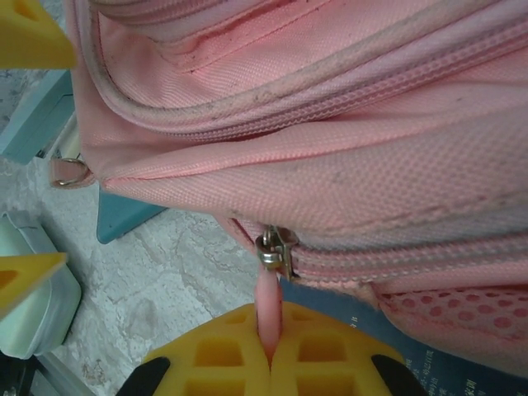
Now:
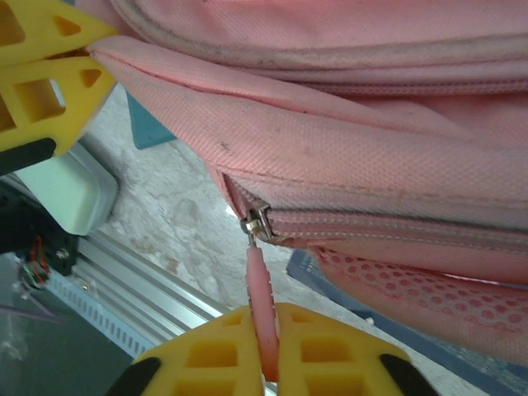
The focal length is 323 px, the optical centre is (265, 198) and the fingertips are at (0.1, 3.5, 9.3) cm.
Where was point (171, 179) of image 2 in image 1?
[131, 276]
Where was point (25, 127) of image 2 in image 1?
out of view
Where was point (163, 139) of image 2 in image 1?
[125, 225]
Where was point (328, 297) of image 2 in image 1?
out of view
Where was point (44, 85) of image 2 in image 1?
out of view
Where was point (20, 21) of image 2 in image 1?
out of view
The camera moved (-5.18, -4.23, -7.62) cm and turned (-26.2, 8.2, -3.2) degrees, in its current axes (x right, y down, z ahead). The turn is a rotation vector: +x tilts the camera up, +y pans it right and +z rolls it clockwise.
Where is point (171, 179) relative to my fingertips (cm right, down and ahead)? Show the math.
In image 1: (131, 276)
Lens distortion: small
With the camera's turn undone = (131, 276) rotated by (26.2, -8.2, 3.2) degrees = (72, 116)
Disparity in x = 72 − 171 = -99 px
Pixels from centre = 72 − 265 = -193 px
Depth = (focal length × move right − pixels from centre × move ahead) / disparity = (323 × (-5.18) − (-193) × (-7.62)) / (-99) = (-1673.14 − 1470.66) / (-99) = -3143.8 / (-99) = 31.8 cm
Right of the camera = (x − centre x) × depth / focal length = (171 − 265) × 31.8 / 323 = -9.3 cm
Down from the camera = (y − centre y) × depth / focal length = (179 − 198) × 31.8 / 323 = -1.9 cm
Offset = (right, down, depth) − fingertips = (-9.3, -1.9, 31.8) − (0.1, 3.5, 9.3) = (-9.4, -5.4, 22.5) cm
Would the fingertips close on that exact spot? no
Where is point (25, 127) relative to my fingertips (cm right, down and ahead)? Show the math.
In image 1: out of view, so can't triangulate
Depth by eye ≈ 8.9 cm
Right of the camera = (x − centre x) × depth / focal length = (25 − 265) × 8.9 / 323 = -6.6 cm
Down from the camera = (y − centre y) × depth / focal length = (127 − 198) × 8.9 / 323 = -2.0 cm
Offset = (right, down, depth) − fingertips = (-6.6, -2.0, 8.9) − (0.1, 3.5, 9.3) = (-6.7, -5.5, -0.4) cm
Would the fingertips close on that exact spot? no
